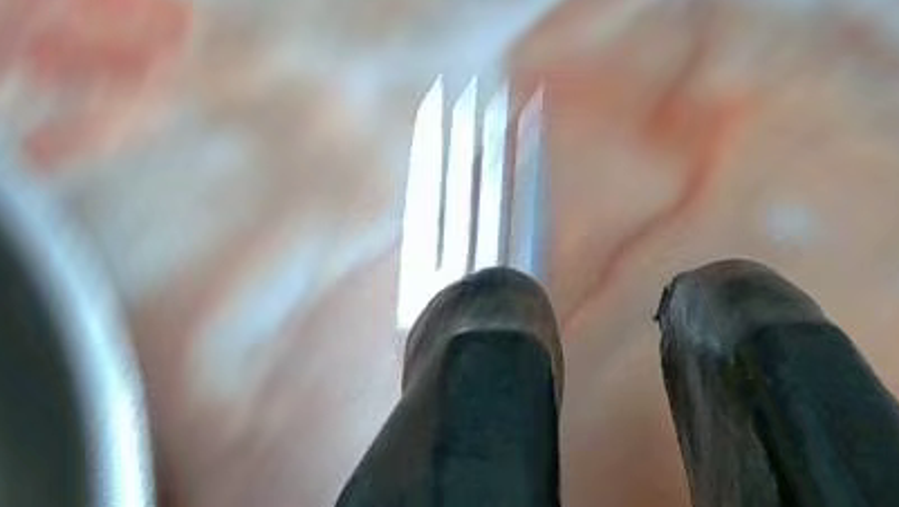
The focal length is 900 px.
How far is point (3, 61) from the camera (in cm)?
16.9
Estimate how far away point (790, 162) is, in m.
0.181
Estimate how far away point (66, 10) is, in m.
0.180
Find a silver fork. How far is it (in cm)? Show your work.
Position in the image: (476, 194)
Opposite edges: (404, 203), (543, 209)
Size in the image = √((543 − 404)² + (209 − 203)²) = 139 px
Actual size ≈ 2.5 cm
Distance = focal length × actual size ÷ size in the image = 900 × 2.5 ÷ 139 = 16.2 cm
